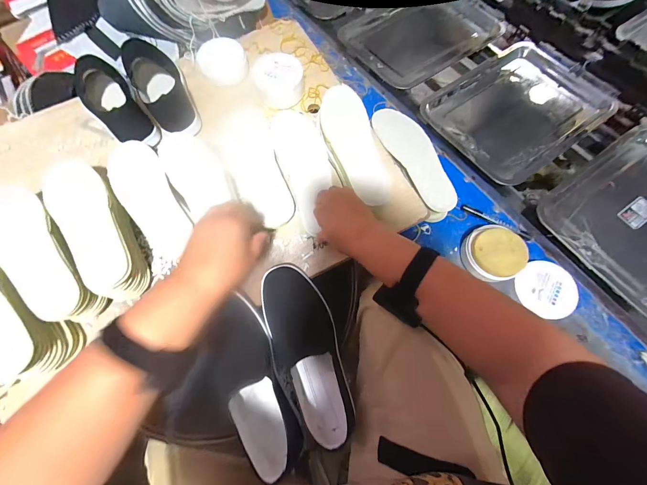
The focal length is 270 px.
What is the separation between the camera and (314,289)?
0.454 meters

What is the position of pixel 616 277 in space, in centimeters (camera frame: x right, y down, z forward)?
(49.1, 5.8, 45.6)

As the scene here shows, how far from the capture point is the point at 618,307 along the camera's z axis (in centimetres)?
46.5

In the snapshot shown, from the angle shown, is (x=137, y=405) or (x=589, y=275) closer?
(x=137, y=405)

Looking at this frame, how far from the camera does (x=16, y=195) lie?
0.478 metres

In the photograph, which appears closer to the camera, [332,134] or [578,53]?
[332,134]

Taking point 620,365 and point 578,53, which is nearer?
point 620,365

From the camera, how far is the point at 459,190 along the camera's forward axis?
584 mm

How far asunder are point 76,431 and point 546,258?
71.6cm

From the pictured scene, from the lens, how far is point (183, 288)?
264mm

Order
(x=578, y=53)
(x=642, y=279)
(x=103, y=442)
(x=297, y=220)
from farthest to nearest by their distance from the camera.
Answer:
(x=578, y=53), (x=642, y=279), (x=297, y=220), (x=103, y=442)

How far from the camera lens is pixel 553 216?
1.702ft

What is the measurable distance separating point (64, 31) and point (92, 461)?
0.809 metres

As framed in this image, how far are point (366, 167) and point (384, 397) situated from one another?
36.8cm

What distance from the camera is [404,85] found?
597mm

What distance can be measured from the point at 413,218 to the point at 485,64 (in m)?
0.451

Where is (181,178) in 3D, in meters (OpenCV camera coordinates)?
(-0.252, -0.114, 0.481)

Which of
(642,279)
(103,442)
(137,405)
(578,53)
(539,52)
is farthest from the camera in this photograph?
(578,53)

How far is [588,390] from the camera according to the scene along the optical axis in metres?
0.219

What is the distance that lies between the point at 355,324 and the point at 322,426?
0.161m

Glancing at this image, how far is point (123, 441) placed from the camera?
22.4 cm

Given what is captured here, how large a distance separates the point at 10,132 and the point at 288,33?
0.641 metres

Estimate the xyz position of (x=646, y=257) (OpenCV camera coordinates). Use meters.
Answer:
(0.695, 0.031, 0.584)
